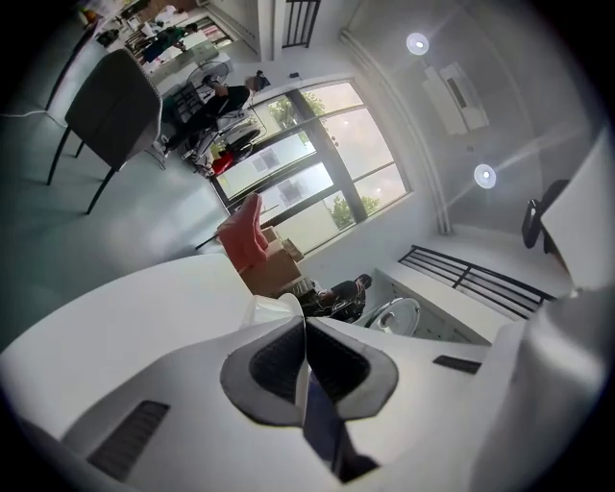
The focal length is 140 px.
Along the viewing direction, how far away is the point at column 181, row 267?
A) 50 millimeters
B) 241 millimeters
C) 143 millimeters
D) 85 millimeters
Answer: B
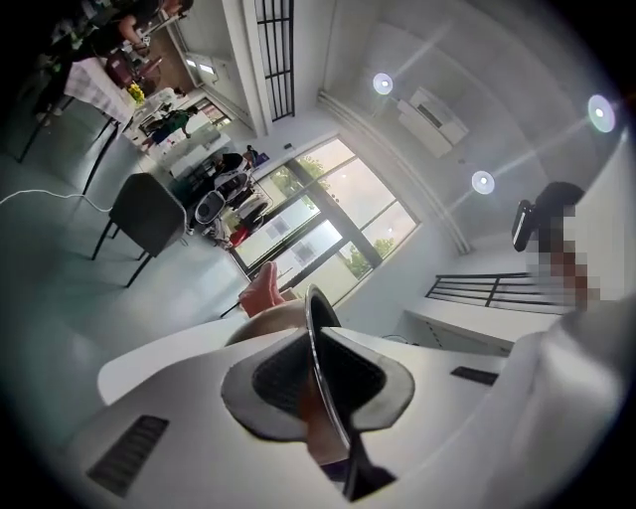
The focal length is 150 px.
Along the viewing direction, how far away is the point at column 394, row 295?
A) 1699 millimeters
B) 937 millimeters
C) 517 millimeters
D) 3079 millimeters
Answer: D
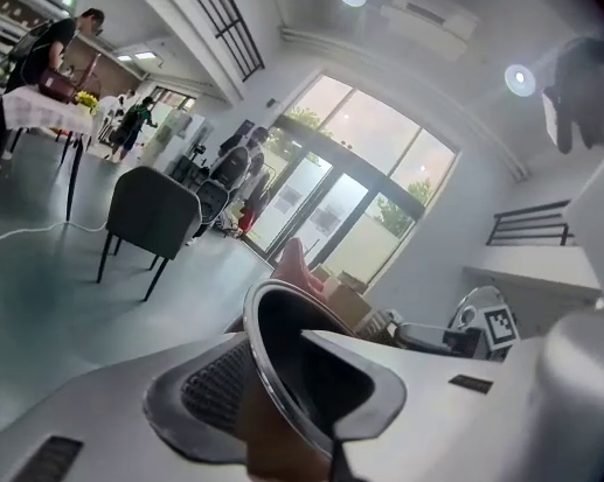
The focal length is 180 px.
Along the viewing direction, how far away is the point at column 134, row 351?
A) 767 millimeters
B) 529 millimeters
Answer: B
